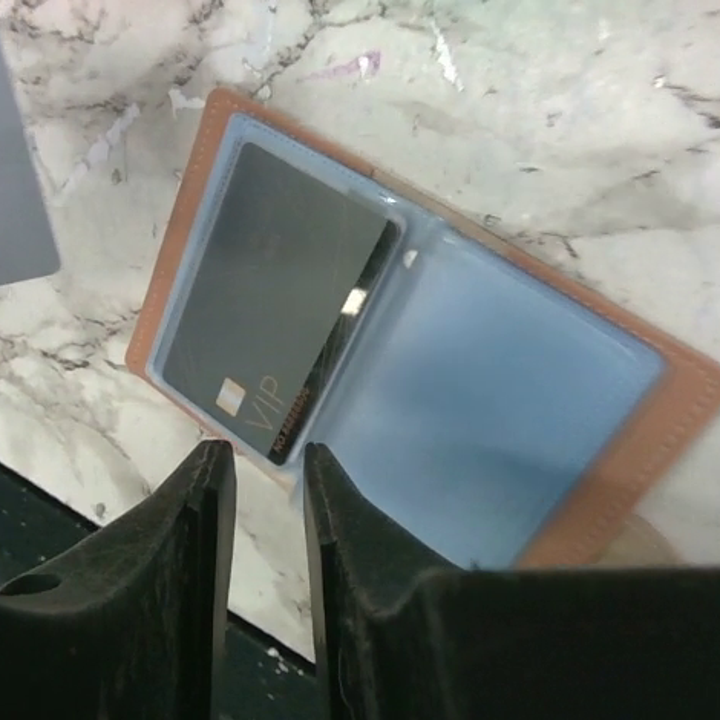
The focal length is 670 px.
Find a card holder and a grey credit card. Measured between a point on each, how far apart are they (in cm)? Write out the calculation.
Card holder: pixel (504, 405), depth ≈ 16.7 cm
Grey credit card: pixel (302, 241), depth ≈ 18.9 cm
Difference across the image ≈ 6.8 cm
Depth difference = 18.9 - 16.7 = 2.2 cm
Distance = √(difference across the image² + depth difference²) = √(6.8² + 2.2²) = 7.1 cm
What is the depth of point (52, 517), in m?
0.30
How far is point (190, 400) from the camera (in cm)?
22.4
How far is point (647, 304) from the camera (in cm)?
15.3
